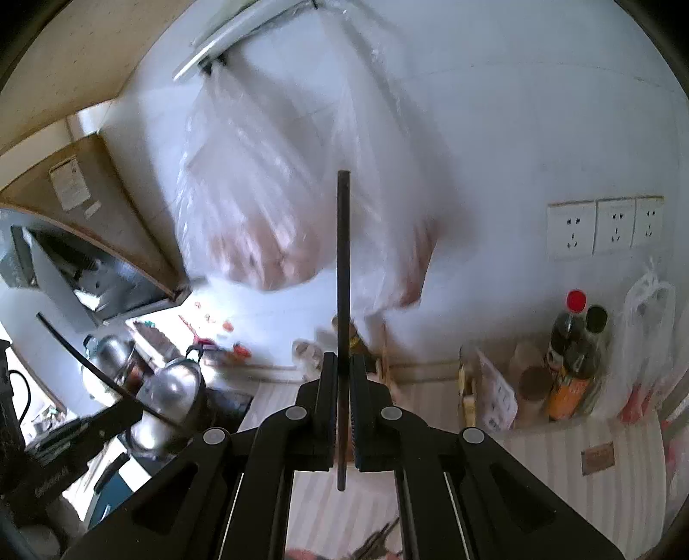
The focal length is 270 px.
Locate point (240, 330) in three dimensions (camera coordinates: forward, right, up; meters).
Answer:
(0.627, -0.259, -0.093)

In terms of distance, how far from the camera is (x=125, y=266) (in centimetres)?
39.4

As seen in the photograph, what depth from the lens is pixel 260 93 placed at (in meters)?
0.257

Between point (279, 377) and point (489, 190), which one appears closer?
point (489, 190)

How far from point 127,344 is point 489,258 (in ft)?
3.716

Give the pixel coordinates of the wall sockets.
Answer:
[603,228]

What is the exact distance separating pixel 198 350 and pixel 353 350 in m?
0.525

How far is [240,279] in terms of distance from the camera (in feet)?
1.012

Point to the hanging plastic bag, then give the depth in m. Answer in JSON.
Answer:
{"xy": [258, 207], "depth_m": 0.261}

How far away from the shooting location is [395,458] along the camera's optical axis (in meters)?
0.069

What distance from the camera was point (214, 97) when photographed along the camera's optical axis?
231 mm

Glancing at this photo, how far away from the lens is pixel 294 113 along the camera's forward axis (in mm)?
272

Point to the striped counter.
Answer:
(559, 465)

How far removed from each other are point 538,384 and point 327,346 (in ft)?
1.389

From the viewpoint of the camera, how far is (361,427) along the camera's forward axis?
76 millimetres

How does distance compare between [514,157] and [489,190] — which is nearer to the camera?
[514,157]

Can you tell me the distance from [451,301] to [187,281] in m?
0.565

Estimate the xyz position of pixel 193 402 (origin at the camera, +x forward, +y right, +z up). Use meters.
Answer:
(0.545, -0.373, -0.273)

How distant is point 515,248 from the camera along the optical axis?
1.046 feet

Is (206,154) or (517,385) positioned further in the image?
(517,385)
